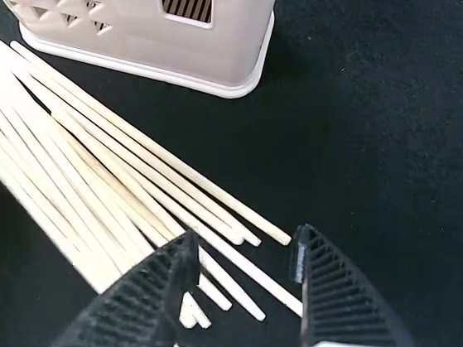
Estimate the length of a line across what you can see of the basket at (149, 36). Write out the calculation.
Physical size ≈ 13.3 cm
Edges: (36, 49), (267, 49)
Size in pixels = 267 − 36 = 231 px
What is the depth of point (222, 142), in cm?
21.1
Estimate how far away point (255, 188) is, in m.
0.21
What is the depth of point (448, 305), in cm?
19.7
